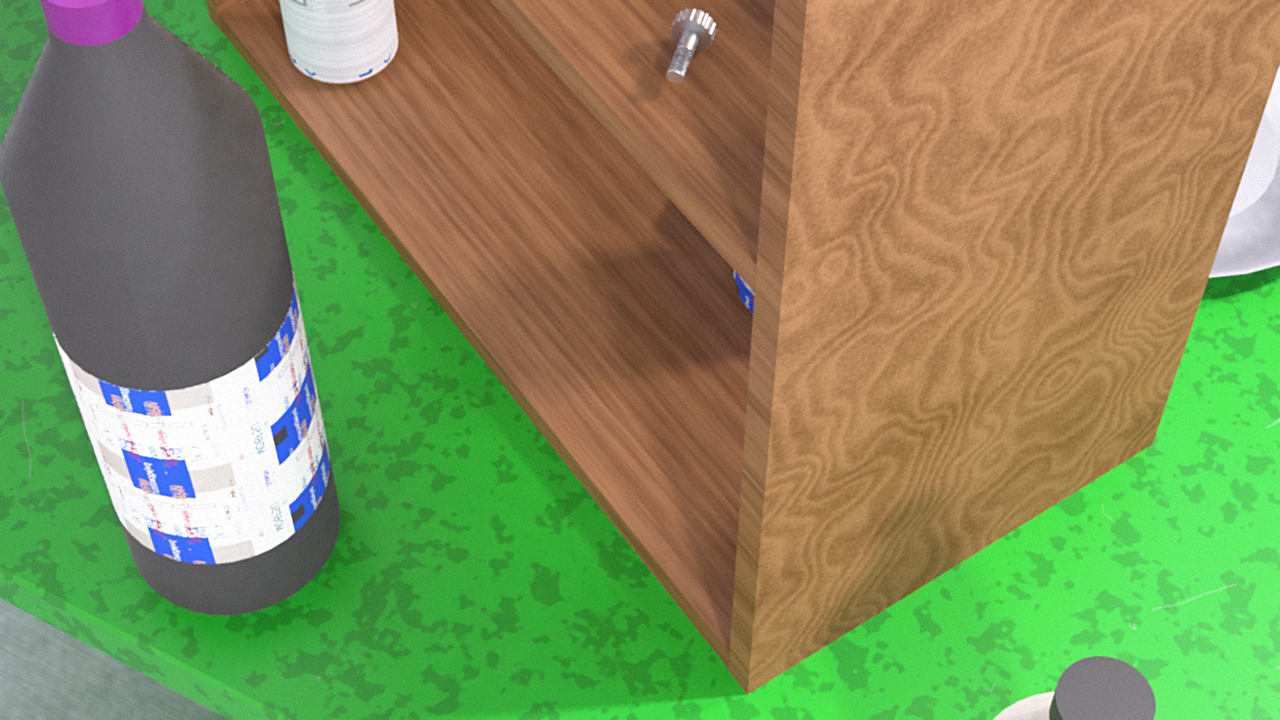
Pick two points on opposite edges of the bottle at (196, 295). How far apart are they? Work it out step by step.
True size ≈ 8.5 cm
Edges: (51, 325), (293, 276)
Apparent size = √((293 - 51)² + (325 - 276)²) = 247 px
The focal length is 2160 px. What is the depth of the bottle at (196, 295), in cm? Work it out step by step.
Depth = focal length · true size / apparent size = 2160 · 8.5 / 247 = 74.3 cm
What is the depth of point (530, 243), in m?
0.984
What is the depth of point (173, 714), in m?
1.549
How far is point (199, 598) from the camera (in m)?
0.873
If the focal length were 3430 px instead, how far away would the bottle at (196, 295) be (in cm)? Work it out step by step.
Depth = focal length · true size / apparent size = 3430 · 8.5 / 247 = 118.0 cm
